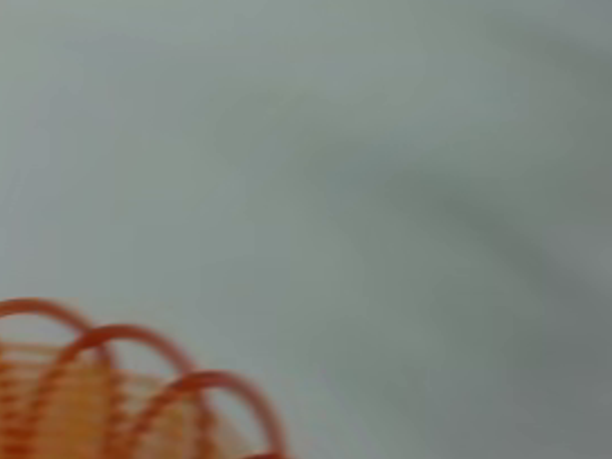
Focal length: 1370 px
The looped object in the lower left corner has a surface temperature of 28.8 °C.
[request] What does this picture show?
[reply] A blurry close-up of a woven-looking object with looped edging in the lower left corner, against a plain pale grey surface.
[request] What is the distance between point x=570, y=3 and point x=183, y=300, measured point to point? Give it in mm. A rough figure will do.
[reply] 414 millimetres
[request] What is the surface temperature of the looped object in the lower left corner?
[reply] 28.8 °C
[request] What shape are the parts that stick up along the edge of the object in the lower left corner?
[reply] Rounded loops
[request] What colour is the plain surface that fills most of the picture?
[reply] It is pale grey.
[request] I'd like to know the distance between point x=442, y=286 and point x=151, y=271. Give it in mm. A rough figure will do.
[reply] 109 millimetres
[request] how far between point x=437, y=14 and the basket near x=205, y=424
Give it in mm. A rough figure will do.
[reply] 424 millimetres
